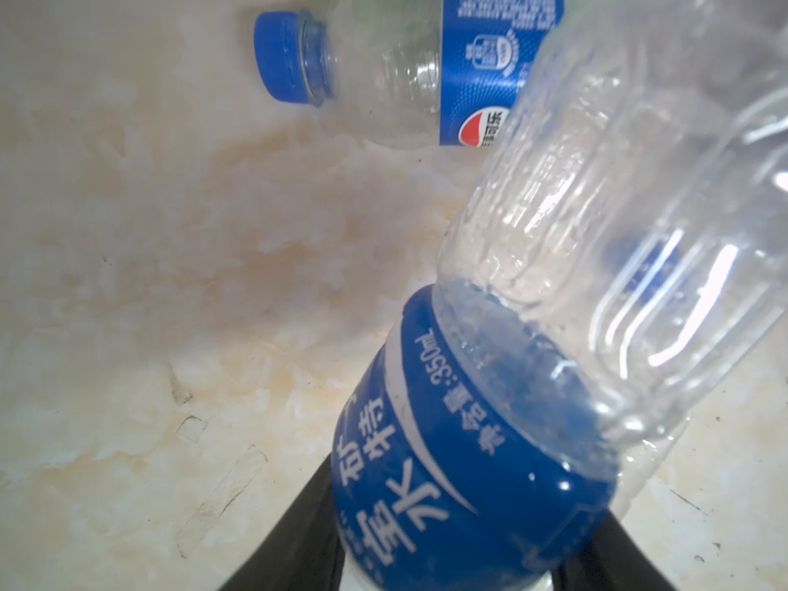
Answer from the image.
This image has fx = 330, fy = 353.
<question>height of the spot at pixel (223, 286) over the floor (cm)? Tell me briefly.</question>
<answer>Its height is 0.0 cm.</answer>
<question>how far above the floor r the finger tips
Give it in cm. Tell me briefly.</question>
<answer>I'd estimate 8.8 cm.</answer>
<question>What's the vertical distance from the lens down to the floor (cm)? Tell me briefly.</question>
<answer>The camera is at 17.5 cm.</answer>
